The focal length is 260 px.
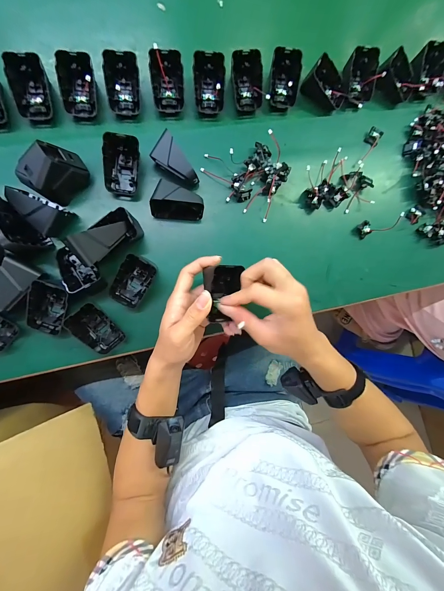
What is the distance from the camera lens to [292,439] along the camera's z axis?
35.6 centimetres

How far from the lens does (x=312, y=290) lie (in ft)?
1.301

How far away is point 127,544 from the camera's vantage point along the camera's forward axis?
285mm

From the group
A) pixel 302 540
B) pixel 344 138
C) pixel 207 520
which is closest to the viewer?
pixel 302 540

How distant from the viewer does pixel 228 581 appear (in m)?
0.227

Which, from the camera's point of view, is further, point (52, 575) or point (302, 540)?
point (52, 575)

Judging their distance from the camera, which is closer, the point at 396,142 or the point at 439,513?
the point at 439,513

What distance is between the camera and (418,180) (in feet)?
1.393

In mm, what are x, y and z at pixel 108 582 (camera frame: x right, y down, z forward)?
(-112, 285, 256)

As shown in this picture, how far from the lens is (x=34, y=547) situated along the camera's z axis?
31.7cm

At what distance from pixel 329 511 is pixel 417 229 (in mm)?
428

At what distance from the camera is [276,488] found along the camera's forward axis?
11.41 inches

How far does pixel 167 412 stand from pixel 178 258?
0.710 ft

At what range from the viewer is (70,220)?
339 mm

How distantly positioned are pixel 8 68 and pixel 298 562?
0.609 m

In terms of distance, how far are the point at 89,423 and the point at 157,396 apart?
0.484 ft

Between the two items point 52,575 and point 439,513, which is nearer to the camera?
point 439,513

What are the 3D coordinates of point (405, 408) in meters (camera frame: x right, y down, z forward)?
(0.944, 0.586, 1.330)

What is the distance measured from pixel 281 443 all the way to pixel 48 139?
514 mm

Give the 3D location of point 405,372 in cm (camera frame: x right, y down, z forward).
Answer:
(57.9, 24.3, 81.5)

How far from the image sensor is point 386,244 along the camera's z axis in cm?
41.6

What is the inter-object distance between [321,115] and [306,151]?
77 millimetres

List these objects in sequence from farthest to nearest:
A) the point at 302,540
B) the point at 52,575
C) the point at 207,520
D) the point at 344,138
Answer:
the point at 344,138, the point at 52,575, the point at 207,520, the point at 302,540
